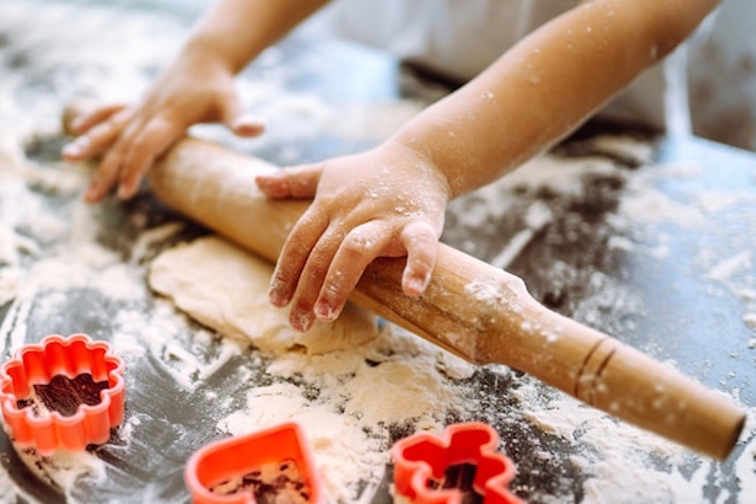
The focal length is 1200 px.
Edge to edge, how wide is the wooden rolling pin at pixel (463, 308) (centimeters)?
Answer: 4.7 centimeters
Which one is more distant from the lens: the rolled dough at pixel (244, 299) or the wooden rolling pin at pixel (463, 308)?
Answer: the rolled dough
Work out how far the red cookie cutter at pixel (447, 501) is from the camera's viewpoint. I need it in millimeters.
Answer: 573 millimeters
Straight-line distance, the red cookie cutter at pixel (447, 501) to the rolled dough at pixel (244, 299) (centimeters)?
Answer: 19.9 centimeters
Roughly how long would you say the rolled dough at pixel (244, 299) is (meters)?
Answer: 0.135 meters
